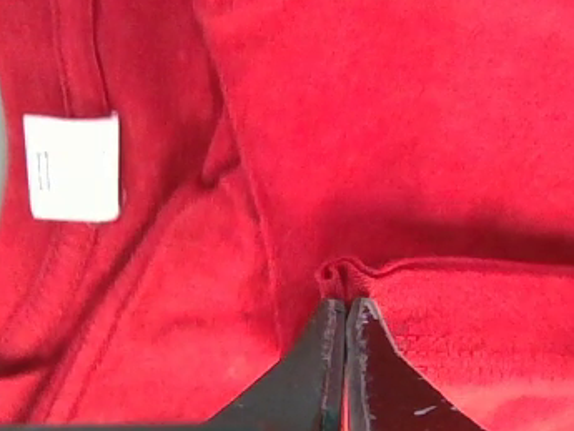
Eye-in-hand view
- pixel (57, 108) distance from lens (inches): 6.3
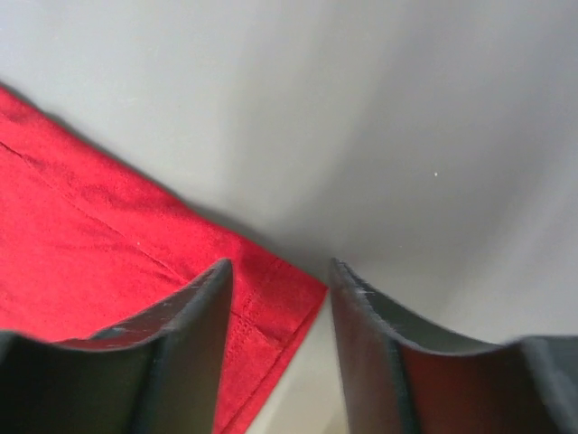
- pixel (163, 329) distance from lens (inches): 3.1
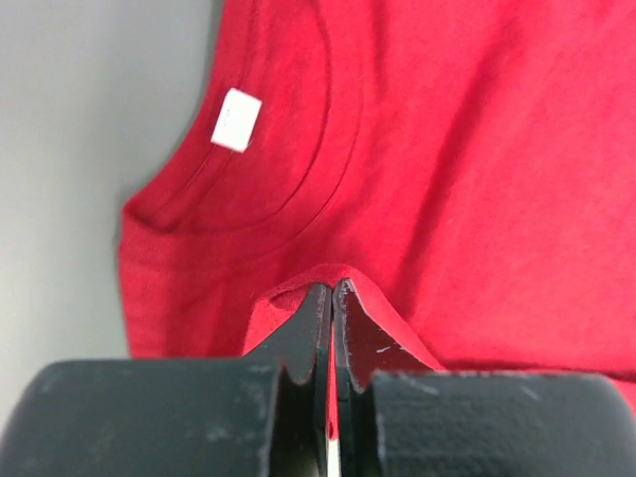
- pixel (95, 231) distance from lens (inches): 8.4
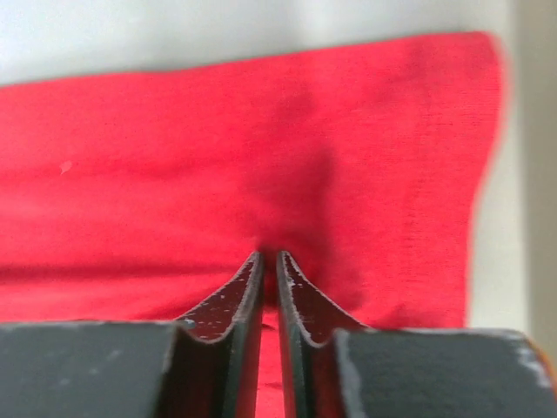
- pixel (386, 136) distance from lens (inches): 5.0
